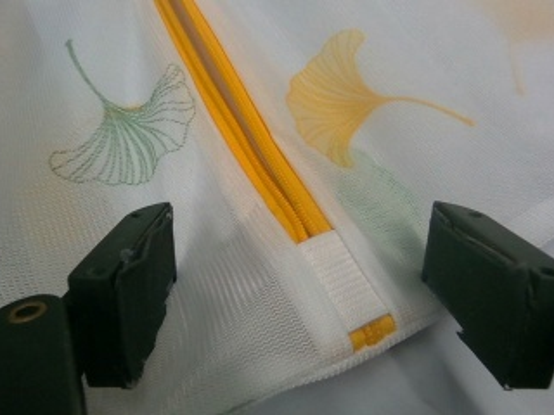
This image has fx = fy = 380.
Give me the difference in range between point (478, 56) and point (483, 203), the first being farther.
The camera's distance to point (478, 56) is greater than its distance to point (483, 203) by 2.7 cm.

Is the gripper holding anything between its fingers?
No, its fingers are open.

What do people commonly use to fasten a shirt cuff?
A button

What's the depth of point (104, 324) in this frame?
Judging by eye, point (104, 324) is 6.1 cm from the camera.

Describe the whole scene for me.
A white mesh fabric item, printed with green and yellow ginkgo leaves, lies spread out on a pale surface. A yellow-orange zipper runs down it and ends at a white fabric tab. Dark gripper fingers stand open on the left and right sides.

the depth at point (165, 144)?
The distance from the camera to point (165, 144) is 12.0 cm.

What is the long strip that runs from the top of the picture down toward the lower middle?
It is a yellow-orange zipper.

